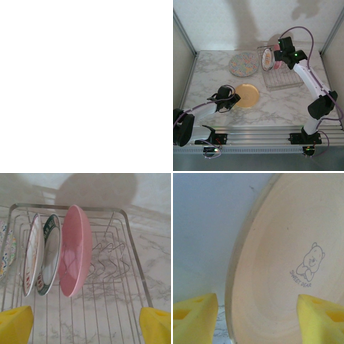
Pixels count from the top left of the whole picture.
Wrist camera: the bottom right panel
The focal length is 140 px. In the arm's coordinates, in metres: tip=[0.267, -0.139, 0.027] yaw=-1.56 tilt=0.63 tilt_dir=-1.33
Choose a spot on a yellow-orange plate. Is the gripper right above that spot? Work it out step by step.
Yellow-orange plate: at (295, 262)
Spot straight below the gripper: (245, 290)
Offset right in the image ≈ 0.053 m
Offset up in the image ≈ 0.011 m
Image right, in the arm's axes = (cos(yaw), sin(yaw)) = (cos(-1.56), sin(-1.56)) = (0.011, -1.000)
Image up, in the arm's axes = (-sin(yaw), cos(yaw)) = (1.000, 0.011)
Move = offset right × image right + offset up × image up = 0.053 × (0.011, -1.000) + 0.011 × (1.000, 0.011) = (0.012, -0.053) m
Goal = tip + move = (0.267, -0.139) + (0.012, -0.053) = (0.279, -0.192) m
Distance to move = √(0.012² + (-0.053)²) = 0.054 m
Lined up (within 0.02 m)? 0.054 ≥ 0.02, so no
